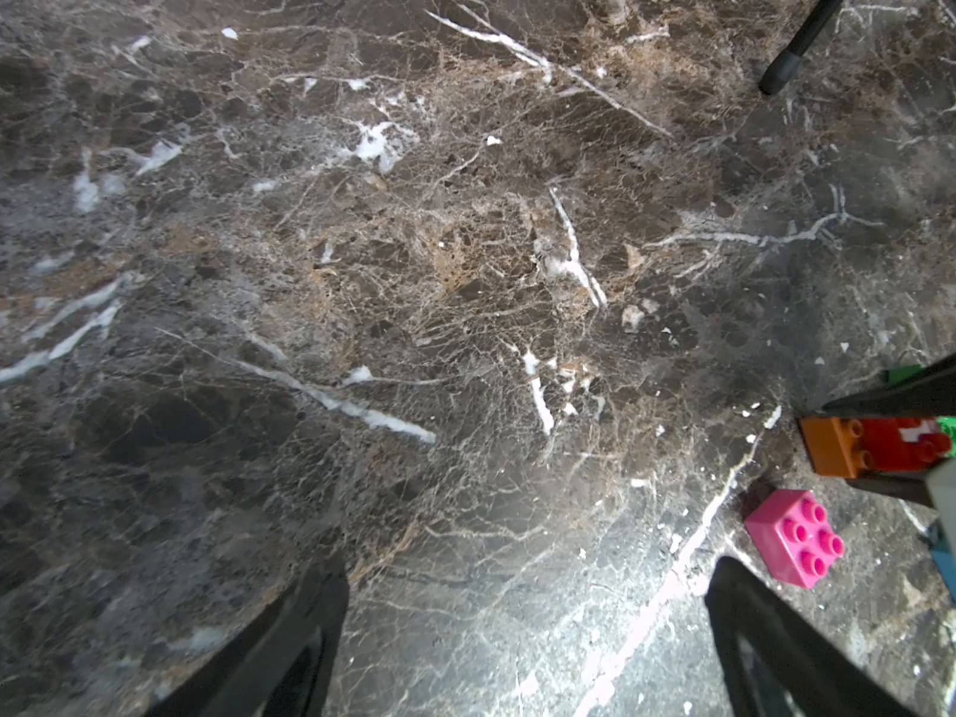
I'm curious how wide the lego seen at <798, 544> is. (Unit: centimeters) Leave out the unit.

3.7

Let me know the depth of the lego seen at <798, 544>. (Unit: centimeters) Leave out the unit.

19.7

